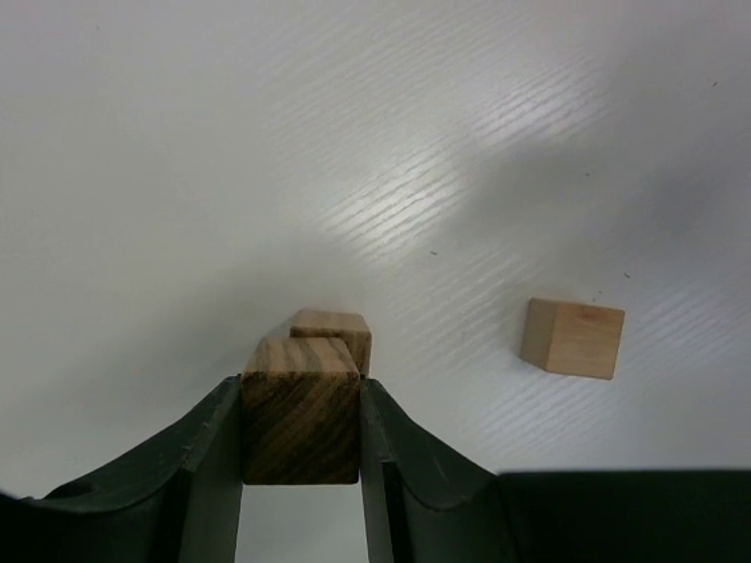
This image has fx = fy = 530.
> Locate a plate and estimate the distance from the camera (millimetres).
not in this picture
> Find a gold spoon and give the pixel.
not in frame
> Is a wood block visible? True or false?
true
